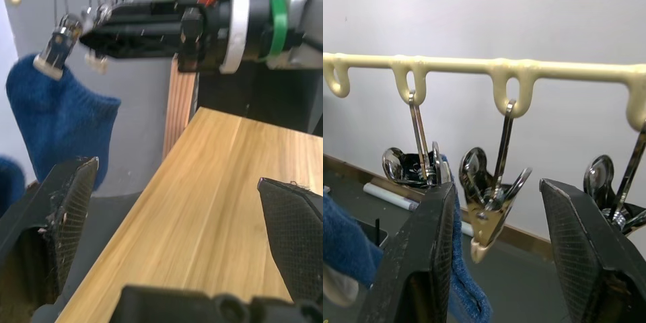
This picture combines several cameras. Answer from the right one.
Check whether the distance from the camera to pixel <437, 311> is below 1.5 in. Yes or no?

No.

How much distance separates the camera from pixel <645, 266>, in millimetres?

Approx. 63 mm.

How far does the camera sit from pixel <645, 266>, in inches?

Approx. 2.5 in.

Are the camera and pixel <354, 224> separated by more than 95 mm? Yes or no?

Yes.

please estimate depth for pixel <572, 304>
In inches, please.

Approx. 2.9 in.

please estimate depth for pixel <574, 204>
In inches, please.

Approx. 3.1 in.

